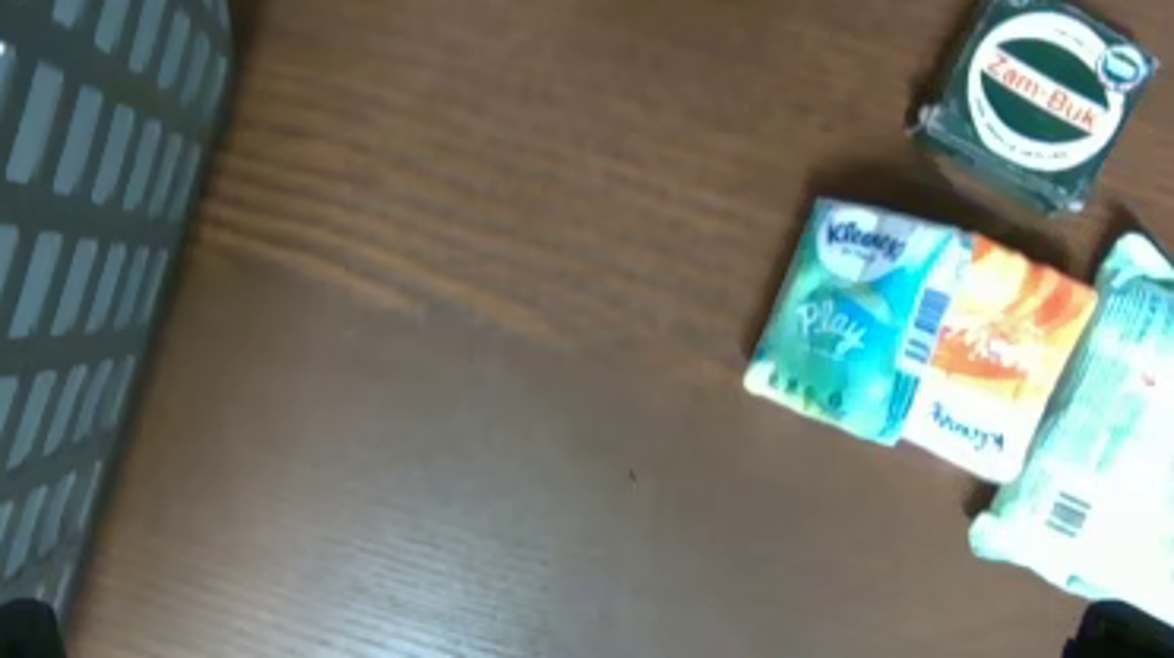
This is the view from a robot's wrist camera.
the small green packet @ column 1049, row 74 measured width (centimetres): 6.2
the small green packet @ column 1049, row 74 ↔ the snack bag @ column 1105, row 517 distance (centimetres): 15.4
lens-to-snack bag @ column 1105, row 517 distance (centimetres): 34.7
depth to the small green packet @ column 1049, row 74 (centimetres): 35.8
